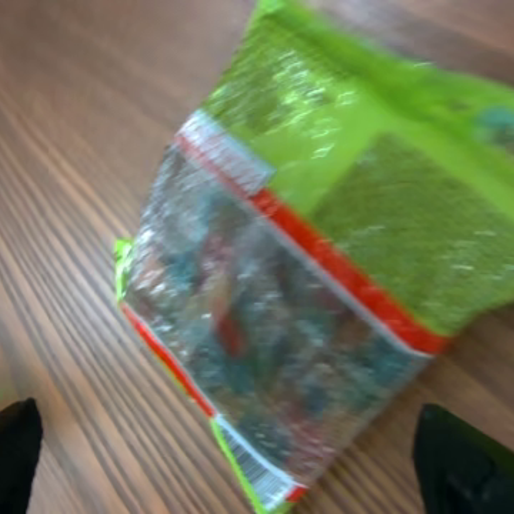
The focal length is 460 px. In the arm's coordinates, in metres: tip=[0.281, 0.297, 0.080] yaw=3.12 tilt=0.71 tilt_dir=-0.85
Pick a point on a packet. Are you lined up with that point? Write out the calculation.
Packet: at (379, 190)
Where the gripper would land if lowered vertically: (328, 375)
Offset right in the picture ≈ 0.018 m
Offset up in the picture ≈ 0.058 m
Picture right, in the arm's axes = (cos(yaw), sin(yaw)) = (cos(3.12), sin(3.12)) = (-1.000, 0.022)
Picture up, in the arm's axes = (-sin(yaw), cos(yaw)) = (-0.022, -1.000)
Move = offset right · picture right + offset up · picture up = 0.018 · (-1.000, 0.022) + 0.058 · (-0.022, -1.000) = (-0.019, -0.058) m
Goal = tip + move = (0.281, 0.297) + (-0.019, -0.058) = (0.262, 0.239) m
Distance to move = √((-0.019)² + (-0.058)²) = 0.061 m
Lined up (within 0.02 m)? 0.061 ≥ 0.02, so no
